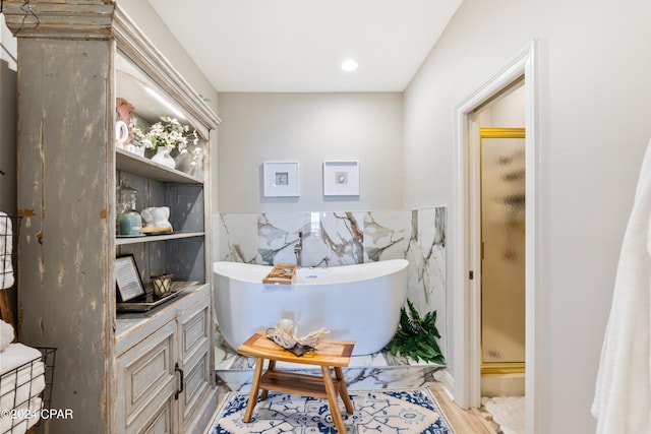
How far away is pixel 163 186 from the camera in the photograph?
6.57 ft

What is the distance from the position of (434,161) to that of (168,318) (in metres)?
2.14

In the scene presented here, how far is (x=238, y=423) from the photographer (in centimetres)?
184

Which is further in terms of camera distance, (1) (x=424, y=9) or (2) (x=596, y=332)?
(1) (x=424, y=9)

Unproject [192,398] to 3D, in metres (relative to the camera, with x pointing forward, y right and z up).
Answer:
(1.73, -0.77, -1.06)

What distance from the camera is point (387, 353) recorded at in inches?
95.6

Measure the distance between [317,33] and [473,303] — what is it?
222 cm

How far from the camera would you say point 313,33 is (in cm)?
223

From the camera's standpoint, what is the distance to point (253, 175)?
329 centimetres

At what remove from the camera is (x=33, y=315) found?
99cm

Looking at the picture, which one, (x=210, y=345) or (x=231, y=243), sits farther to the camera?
(x=231, y=243)

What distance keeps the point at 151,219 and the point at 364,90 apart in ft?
8.43

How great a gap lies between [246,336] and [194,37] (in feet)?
7.70

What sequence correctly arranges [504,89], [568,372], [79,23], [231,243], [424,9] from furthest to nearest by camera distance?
[231,243] → [424,9] → [504,89] → [568,372] → [79,23]

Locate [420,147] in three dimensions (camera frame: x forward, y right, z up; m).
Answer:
(2.77, 0.88, 0.64)

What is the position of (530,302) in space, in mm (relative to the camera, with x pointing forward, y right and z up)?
(1323, 912, -380)

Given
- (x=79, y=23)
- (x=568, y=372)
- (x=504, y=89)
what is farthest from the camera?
(x=504, y=89)

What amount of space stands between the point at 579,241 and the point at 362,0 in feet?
5.95

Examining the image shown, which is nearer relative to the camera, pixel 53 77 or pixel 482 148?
pixel 53 77

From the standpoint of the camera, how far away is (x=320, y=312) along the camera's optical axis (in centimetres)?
235

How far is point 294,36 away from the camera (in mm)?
2266

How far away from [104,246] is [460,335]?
2.05m

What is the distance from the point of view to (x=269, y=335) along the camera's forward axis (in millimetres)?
1971
